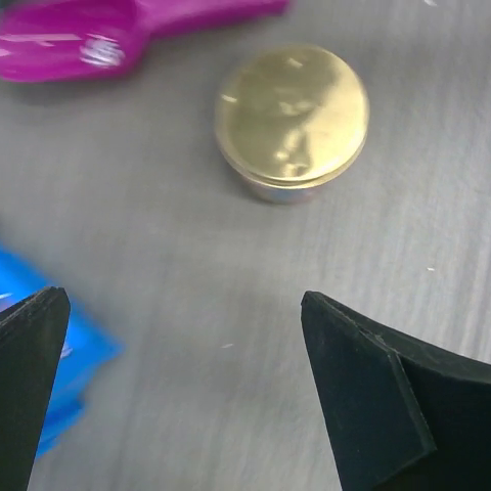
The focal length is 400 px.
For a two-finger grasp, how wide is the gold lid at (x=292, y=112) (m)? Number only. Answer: 0.084
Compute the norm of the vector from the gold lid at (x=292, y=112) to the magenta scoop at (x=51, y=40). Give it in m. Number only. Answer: 0.192
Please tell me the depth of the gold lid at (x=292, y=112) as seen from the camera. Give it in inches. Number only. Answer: 8.9
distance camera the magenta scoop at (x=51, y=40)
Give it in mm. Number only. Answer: 296
